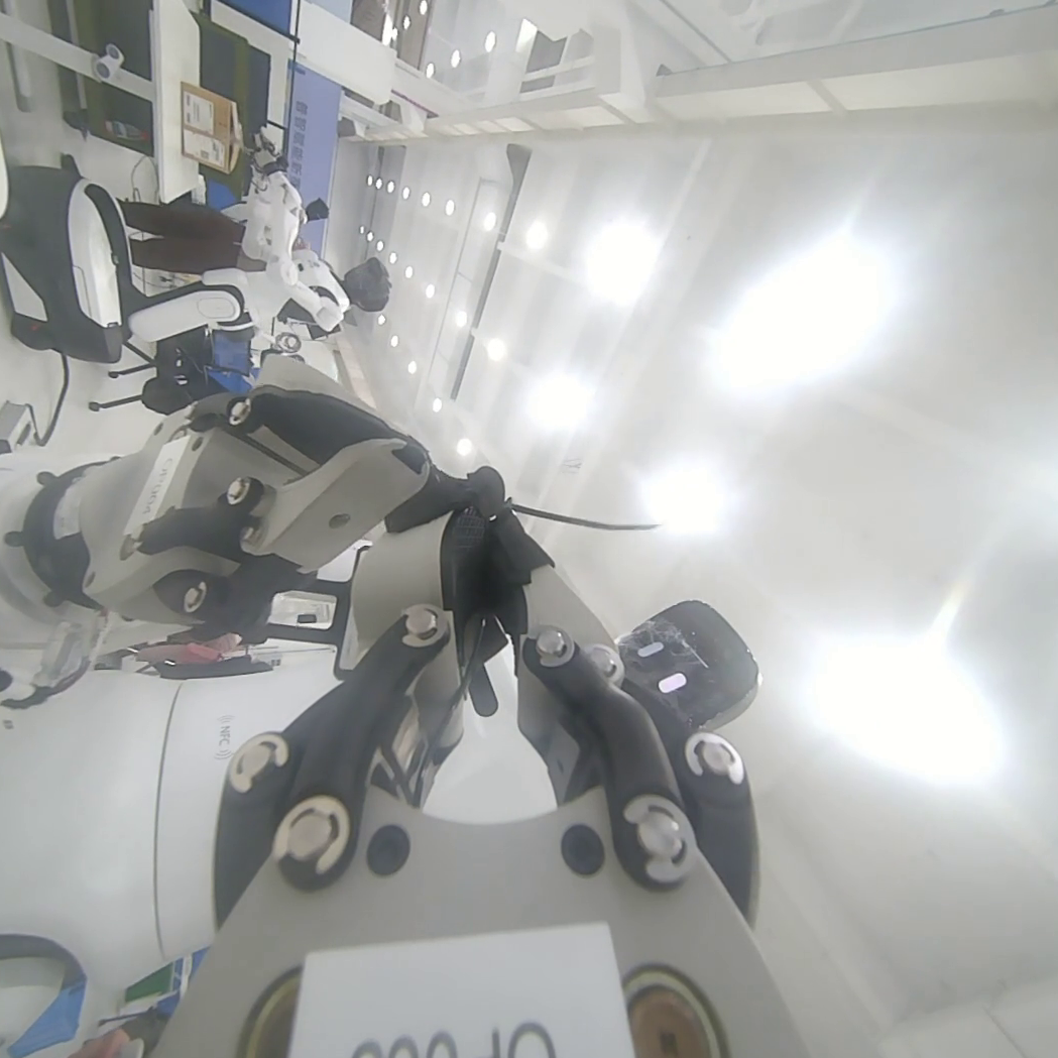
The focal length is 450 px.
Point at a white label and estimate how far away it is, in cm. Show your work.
Pixel: (542, 996)
Endpoints: (300, 994), (622, 994)
Span in pixels = 622 - 300 = 322 px
Actual span ≈ 3.6 cm
Distance = focal length · actual span / span in pixels = 450 · 3.6 / 322 = 5.0 cm
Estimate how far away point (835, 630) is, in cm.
232.9
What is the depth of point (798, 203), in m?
2.484
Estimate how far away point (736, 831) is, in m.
0.070
